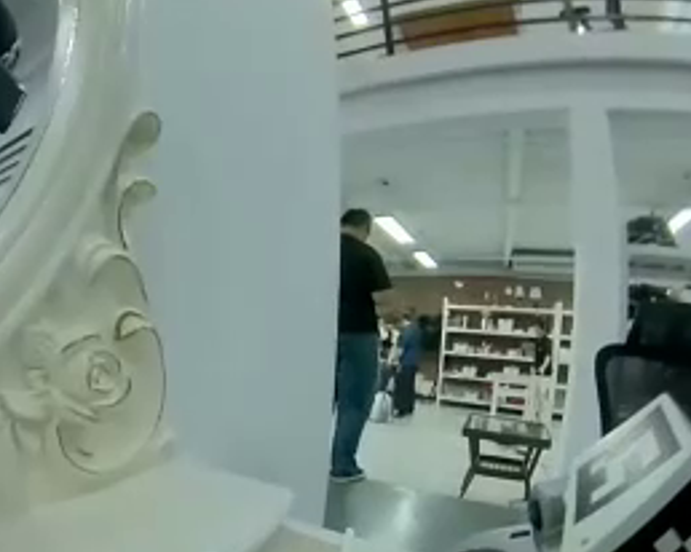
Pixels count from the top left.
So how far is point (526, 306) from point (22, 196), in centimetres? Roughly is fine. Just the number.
546
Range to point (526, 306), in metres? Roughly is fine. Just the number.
5.10
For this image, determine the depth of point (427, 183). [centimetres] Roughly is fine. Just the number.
409
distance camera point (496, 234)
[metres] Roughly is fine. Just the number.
4.88
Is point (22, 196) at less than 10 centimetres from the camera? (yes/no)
No.
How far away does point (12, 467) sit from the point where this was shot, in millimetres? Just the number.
179
